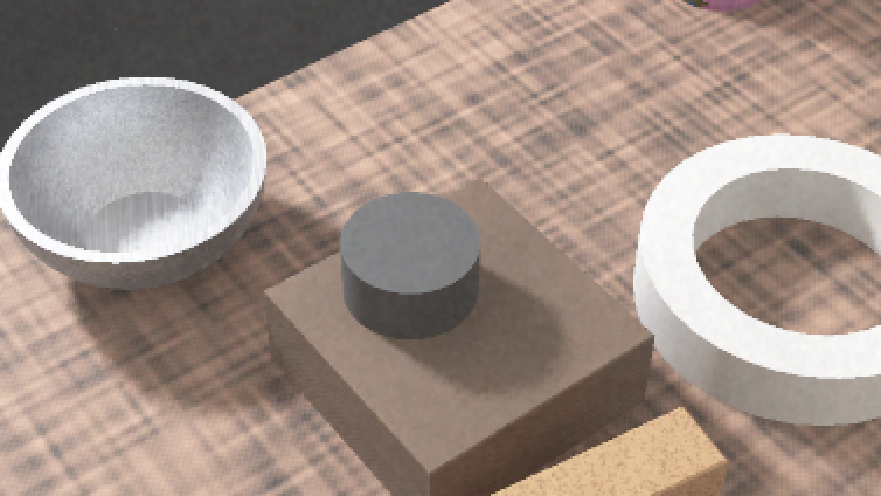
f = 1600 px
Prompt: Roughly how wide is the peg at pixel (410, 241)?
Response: Roughly 0.04 meters

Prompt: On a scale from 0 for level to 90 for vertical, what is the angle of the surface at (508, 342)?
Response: Roughly 0 degrees

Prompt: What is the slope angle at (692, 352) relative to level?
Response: Roughly 90 degrees

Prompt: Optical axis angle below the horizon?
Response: Roughly 47 degrees

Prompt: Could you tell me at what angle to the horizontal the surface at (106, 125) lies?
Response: Roughly 65 degrees

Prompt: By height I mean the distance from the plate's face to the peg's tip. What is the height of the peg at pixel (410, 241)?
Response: Roughly 0.02 meters

